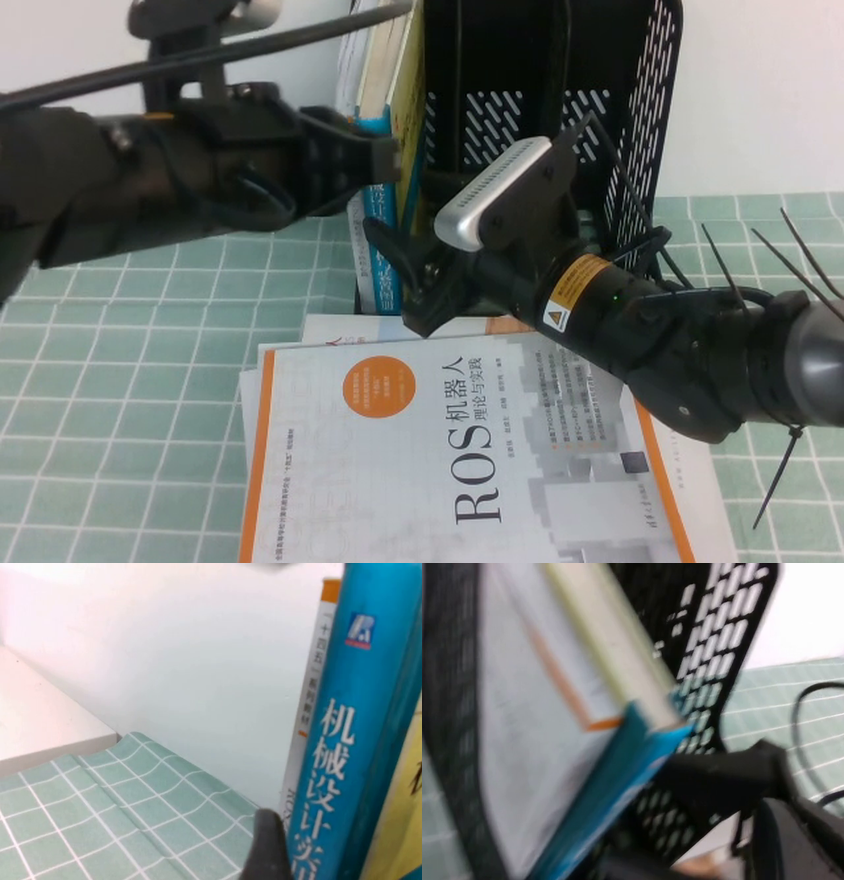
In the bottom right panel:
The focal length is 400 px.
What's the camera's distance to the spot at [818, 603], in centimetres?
Roughly 58.0 centimetres.

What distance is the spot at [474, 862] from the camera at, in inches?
That's 13.8 inches.

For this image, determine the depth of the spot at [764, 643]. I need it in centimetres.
Its depth is about 60.8 centimetres.

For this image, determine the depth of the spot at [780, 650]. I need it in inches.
Roughly 25.8 inches.

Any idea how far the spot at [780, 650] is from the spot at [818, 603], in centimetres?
Roughly 9.5 centimetres.

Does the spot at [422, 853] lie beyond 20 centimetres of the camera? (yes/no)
yes

